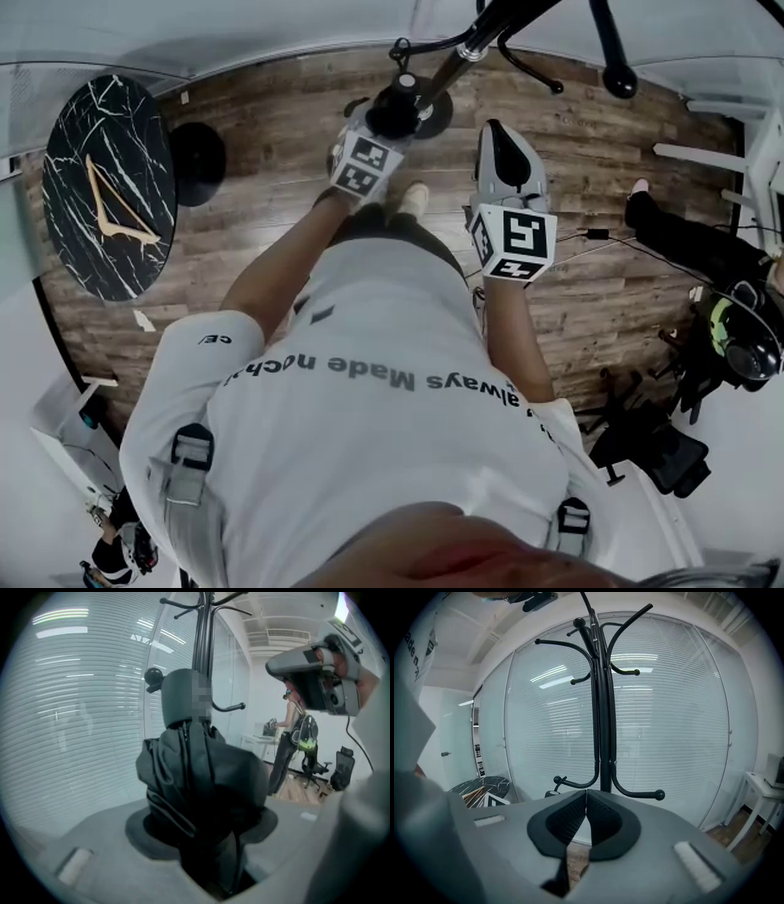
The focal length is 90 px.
> How far from the camera would you say the black metal coat rack near <604, 713> is? Tell me briefly.
Estimated at 217 millimeters.
> How far is pixel <518, 789> from where the picture was taken? Tell me briefly.
Roughly 932 millimeters from the viewpoint.
> From where the camera is, is pixel <630, 795> the more distant one compared to pixel <567, 747>? Yes or no?
No.
> How far from the camera would you say pixel <568, 695> is? Tell me briefly.
614 millimeters, roughly.
> Give me the depth of pixel <524, 725>. Tell me briefly.
About 764 millimeters from the camera.
> Estimate depth: pixel <613, 765>. Tell me briefly.
Depth: 236 millimeters.
> Let me know the depth of pixel <664, 726>. Tell me briefly.
Maybe 466 millimeters.
